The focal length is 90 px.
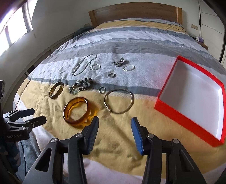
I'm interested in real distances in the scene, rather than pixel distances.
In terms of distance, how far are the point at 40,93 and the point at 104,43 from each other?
45.4cm

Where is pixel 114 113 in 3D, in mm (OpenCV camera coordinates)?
(0, 36, 184)

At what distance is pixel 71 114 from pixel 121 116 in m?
0.121

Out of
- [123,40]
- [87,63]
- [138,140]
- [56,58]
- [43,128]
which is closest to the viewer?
[138,140]

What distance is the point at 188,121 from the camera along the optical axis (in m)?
0.107

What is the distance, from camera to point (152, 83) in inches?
8.24

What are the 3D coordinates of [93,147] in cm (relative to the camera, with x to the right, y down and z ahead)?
(-4.1, 9.8, 14.3)

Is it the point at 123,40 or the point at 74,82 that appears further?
the point at 123,40

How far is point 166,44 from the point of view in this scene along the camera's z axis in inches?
14.08

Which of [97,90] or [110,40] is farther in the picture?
[110,40]

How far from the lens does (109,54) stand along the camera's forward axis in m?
0.350

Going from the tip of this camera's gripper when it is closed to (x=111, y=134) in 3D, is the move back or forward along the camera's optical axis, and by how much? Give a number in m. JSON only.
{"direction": "forward", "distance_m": 0.021}

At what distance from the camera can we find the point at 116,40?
0.478m

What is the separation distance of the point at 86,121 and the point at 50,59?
33.44 inches

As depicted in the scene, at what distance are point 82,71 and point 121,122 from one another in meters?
0.242

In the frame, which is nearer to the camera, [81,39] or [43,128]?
[43,128]

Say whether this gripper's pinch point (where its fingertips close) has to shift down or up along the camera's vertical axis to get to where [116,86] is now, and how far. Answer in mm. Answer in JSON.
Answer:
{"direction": "up", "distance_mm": 62}

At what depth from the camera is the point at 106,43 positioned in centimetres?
45.8

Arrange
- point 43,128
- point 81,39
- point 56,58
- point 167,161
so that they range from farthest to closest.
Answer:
point 81,39, point 56,58, point 43,128, point 167,161

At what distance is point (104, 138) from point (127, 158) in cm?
5.6

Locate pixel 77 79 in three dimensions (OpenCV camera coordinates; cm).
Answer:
(-13.1, -5.9, 27.7)

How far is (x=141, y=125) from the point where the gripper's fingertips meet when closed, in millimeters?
59

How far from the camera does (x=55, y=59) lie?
55.1 centimetres

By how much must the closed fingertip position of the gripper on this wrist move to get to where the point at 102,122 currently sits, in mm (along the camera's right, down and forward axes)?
(-26, 15, 38)

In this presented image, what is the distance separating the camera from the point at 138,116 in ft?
0.548

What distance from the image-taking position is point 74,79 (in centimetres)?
28.4

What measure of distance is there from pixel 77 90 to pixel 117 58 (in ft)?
0.655
